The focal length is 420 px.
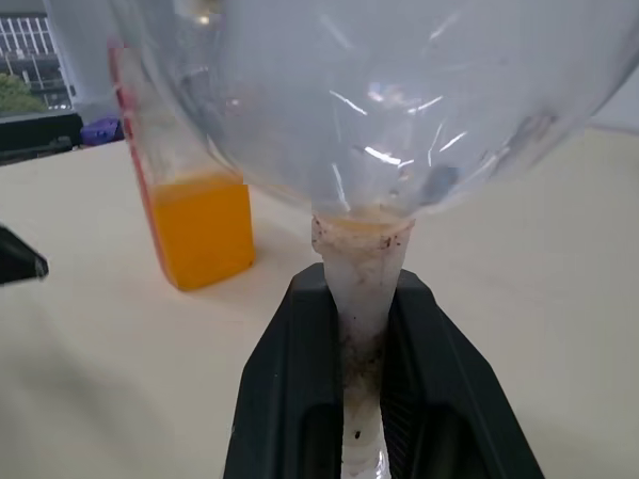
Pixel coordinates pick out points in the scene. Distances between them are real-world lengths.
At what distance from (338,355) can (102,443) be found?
14.9 centimetres

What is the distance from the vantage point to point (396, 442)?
0.228ft

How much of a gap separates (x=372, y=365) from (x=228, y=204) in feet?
0.63

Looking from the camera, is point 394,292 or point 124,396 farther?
point 124,396

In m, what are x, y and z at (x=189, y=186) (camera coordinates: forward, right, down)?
(0.237, -0.074, -0.030)

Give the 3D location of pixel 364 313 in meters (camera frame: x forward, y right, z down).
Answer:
(0.073, 0.008, 0.013)

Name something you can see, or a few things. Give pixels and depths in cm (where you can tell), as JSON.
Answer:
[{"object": "bottle", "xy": [178, 182], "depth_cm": 23.4}, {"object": "bowl", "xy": [386, 86]}]

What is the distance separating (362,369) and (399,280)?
0.02 m

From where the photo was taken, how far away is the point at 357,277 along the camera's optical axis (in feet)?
0.23

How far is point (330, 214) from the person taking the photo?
0.07 meters

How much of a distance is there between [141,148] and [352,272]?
0.19 meters

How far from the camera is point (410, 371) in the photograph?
6.4cm

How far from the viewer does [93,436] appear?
0.17 meters

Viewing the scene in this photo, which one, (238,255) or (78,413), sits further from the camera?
(238,255)

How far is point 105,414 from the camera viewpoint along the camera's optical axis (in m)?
0.18

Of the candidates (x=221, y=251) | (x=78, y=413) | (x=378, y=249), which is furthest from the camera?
(x=221, y=251)

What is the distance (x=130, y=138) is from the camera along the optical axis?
220 millimetres

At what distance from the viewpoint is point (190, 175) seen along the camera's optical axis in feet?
0.77
